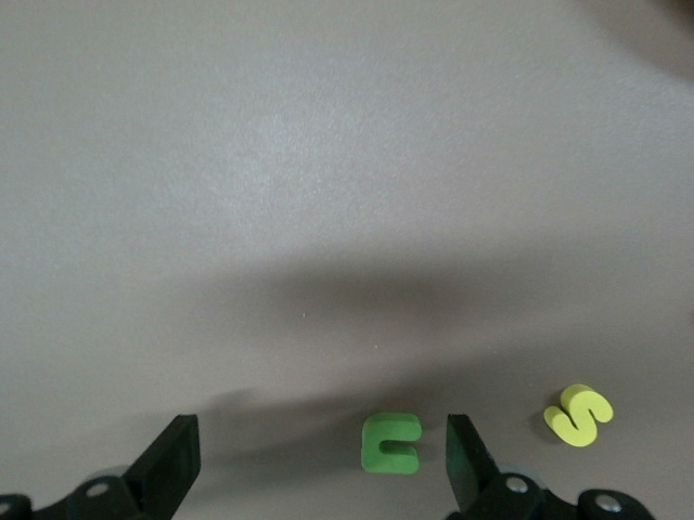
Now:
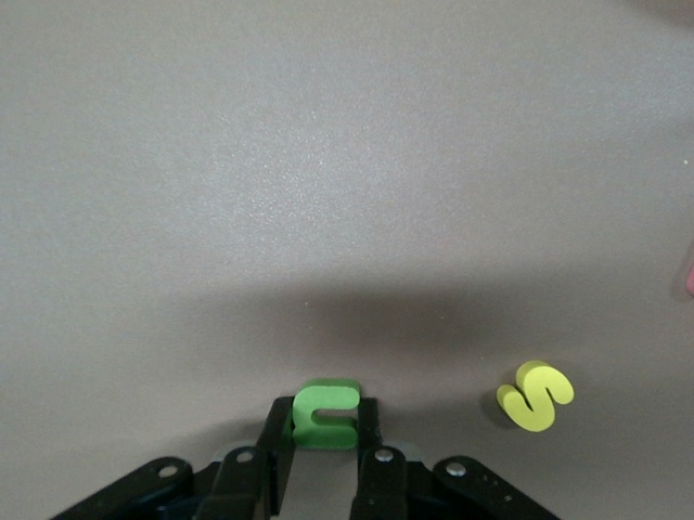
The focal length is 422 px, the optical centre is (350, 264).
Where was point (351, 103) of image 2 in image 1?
[409, 167]
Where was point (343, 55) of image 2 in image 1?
[400, 124]
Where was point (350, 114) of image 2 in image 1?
[408, 177]
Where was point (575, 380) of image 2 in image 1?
[613, 401]
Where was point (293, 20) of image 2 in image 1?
[354, 94]
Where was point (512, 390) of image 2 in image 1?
[559, 412]
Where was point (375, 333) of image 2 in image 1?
[437, 367]
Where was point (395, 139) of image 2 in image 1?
[449, 197]
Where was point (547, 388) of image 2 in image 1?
[589, 409]
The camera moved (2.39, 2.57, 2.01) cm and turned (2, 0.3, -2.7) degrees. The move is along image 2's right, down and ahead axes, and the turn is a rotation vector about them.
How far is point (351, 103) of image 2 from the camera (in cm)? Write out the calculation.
Match in image 1: (409, 167)
Lens distortion: small
With the camera's turn undone = (409, 167) rotated by (-2, -0.3, 2.7) degrees = (410, 185)
Shift in y = 185 - 103 = 82 px
Pixels from centre = 185 - 264 = -79 px
Depth = (focal length * move down - pixels from centre * move ahead) / shift = (422 * 2.57 - (-79) * 2.01) / 82 = (1084.54 - (-158.79)) / 82 = 1243.33 / 82 = 15.2 cm
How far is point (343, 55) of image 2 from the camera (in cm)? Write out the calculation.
Match in image 1: (400, 124)
Lens distortion: small
With the camera's turn undone = (400, 124) rotated by (-2, -0.3, 2.7) degrees = (403, 143)
Shift in y = 143 - 55 = 88 px
Pixels from centre = 143 - 264 = -121 px
Depth = (focal length * move down - pixels from centre * move ahead) / shift = (422 * 2.57 - (-121) * 2.01) / 88 = (1084.54 - (-243.21)) / 88 = 1327.75 / 88 = 15.1 cm
